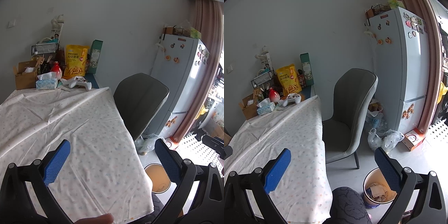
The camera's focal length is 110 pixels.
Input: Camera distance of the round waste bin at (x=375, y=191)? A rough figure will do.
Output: Approximately 56 centimeters
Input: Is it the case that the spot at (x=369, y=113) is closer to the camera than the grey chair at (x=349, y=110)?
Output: No
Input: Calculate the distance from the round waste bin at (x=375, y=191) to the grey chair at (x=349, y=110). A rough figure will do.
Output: Approximately 65 centimeters
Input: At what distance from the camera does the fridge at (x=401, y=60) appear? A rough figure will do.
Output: Approximately 68 centimeters
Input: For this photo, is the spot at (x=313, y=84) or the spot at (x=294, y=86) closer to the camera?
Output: The spot at (x=294, y=86)
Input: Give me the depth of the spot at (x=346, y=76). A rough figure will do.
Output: Approximately 79 centimeters
